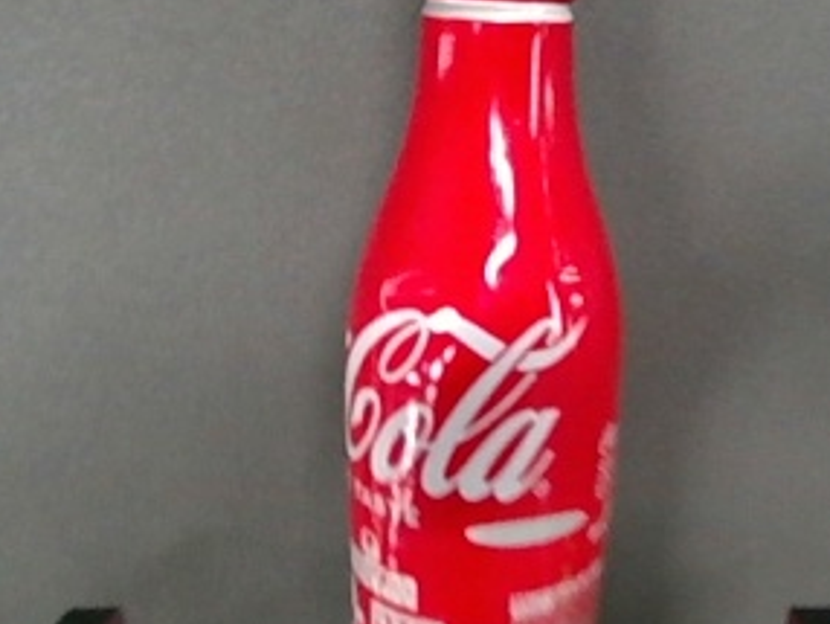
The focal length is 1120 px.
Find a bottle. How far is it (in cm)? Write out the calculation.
Pixel: (486, 294)
Edges: (346, 390), (616, 393)
Size in the image = √((616 − 346)² + (393 − 390)²) = 270 px
Physical size ≈ 4.8 cm
Distance from the camera = focal length × physical size / size in the image = 1120 × 4.8 / 270 = 19.9 cm
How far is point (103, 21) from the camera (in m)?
0.22
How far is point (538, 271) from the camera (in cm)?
19.0
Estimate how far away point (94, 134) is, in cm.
22.9
